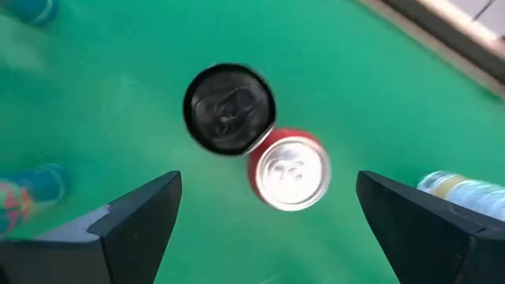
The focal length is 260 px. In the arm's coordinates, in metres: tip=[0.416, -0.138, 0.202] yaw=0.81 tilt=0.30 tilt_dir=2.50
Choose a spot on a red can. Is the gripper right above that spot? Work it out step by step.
Red can: pixel (289, 168)
Spot straight below the gripper: (269, 161)
Gap right in the image ≈ 0.015 m
Gap up in the image ≈ -0.006 m
Image right, in the arm's axes = (cos(yaw), sin(yaw)) = (cos(0.81), sin(0.81)) = (0.689, 0.724)
Image up, in the arm's axes = (-sin(yaw), cos(yaw)) = (-0.724, 0.689)
Move = gap right * image right + gap up * image up = 0.015 * (0.689, 0.724) + (-0.006) * (-0.724, 0.689) = (0.015, 0.007) m
Target = tip + move = (0.416, -0.138) + (0.015, 0.007) = (0.431, -0.131) m
Distance to move = sqrt(0.015^2 + 0.007^2) = 0.017 m
Lined up (within 0.02 m)? 0.017 < 0.02, so yes
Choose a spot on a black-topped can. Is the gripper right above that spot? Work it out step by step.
Black-topped can: pixel (230, 111)
Spot straight below the gripper: (269, 161)
Gap right in the image ≈ -0.025 m
Gap up in the image ≈ 0.035 m
Image right, in the arm's axes = (cos(yaw), sin(yaw)) = (cos(0.81), sin(0.81)) = (0.689, 0.724)
Image up, in the arm's axes = (-sin(yaw), cos(yaw)) = (-0.724, 0.689)
Move = gap right * image right + gap up * image up = -0.025 * (0.689, 0.724) + 0.035 * (-0.724, 0.689) = (-0.043, 0.006) m
Target = tip + move = (0.416, -0.138) + (-0.043, 0.006) = (0.373, -0.132) m
Distance to move = sqrt((-0.043)^2 + 0.006^2) = 0.043 m
Lined up (within 0.02 m)? 0.043 >= 0.02, so no
